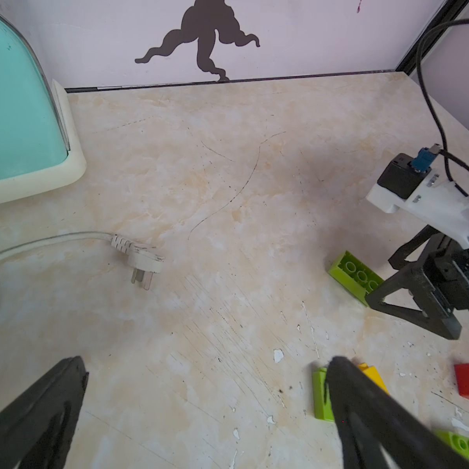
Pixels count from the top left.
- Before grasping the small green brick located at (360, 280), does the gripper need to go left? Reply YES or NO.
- NO
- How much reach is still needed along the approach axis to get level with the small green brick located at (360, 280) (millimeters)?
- 195 mm
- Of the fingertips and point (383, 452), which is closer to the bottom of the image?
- point (383, 452)
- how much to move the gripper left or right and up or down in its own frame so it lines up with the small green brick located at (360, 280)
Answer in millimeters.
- 197 mm to the right / 115 mm down
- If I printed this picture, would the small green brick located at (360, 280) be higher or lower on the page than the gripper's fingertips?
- higher
